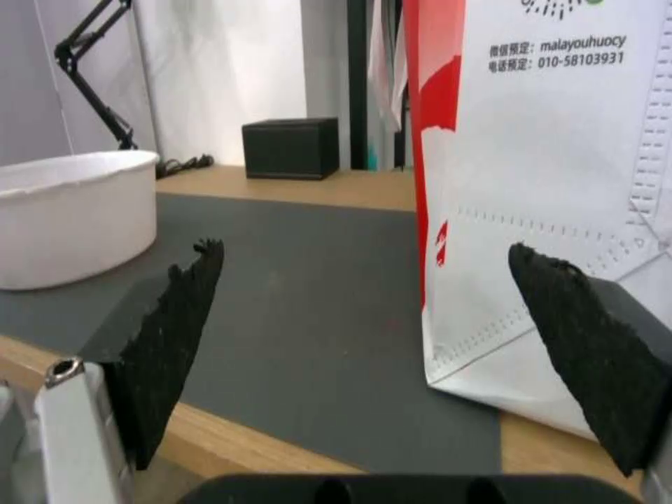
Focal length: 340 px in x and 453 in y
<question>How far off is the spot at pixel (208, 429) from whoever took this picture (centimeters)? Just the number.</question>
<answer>23.2</answer>
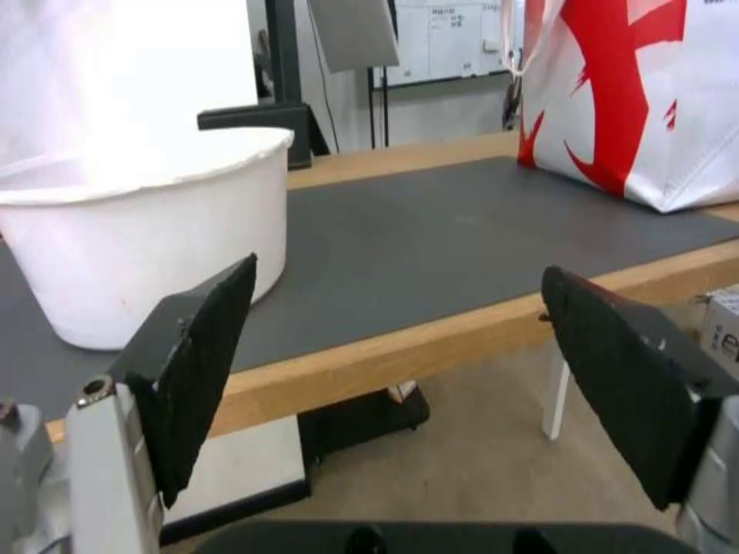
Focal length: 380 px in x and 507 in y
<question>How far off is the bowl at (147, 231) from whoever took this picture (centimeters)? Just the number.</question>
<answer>22.8</answer>
